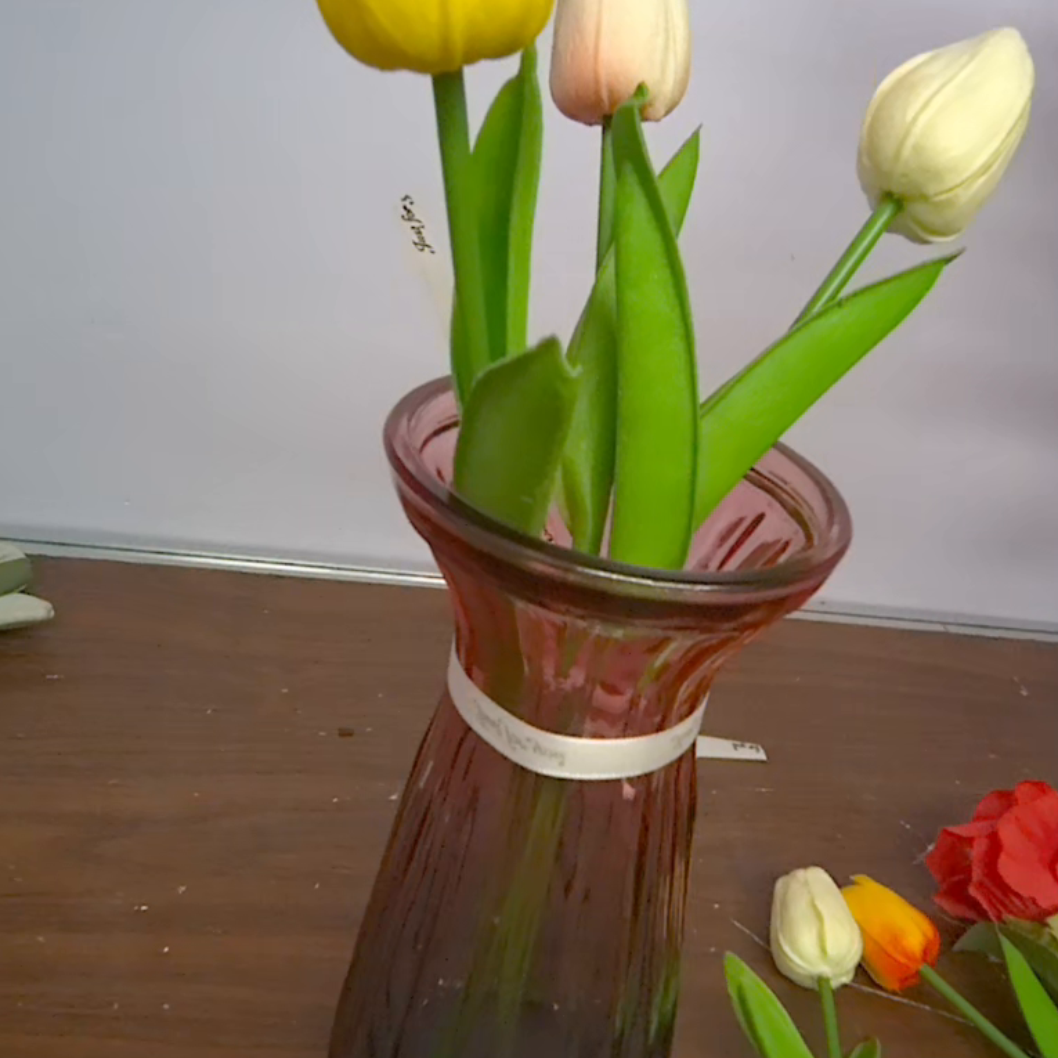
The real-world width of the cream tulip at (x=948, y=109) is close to 3.4 centimeters.
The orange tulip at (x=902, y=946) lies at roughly 37.6 centimeters from the camera.
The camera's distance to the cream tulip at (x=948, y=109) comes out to 20.7 centimeters.
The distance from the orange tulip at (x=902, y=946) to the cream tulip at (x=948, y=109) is 29.1 centimeters.
